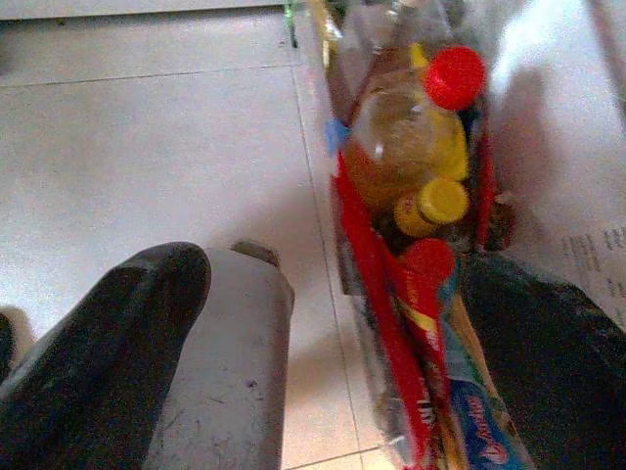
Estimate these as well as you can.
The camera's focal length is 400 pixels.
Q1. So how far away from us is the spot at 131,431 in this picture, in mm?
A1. 66 mm

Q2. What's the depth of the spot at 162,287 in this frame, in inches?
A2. 2.8 in

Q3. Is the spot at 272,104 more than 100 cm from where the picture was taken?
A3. No

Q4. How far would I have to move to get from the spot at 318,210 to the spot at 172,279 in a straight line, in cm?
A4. 53.2 cm

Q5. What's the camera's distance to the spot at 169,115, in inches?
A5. 23.4 in

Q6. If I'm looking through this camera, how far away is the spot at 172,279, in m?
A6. 0.076 m

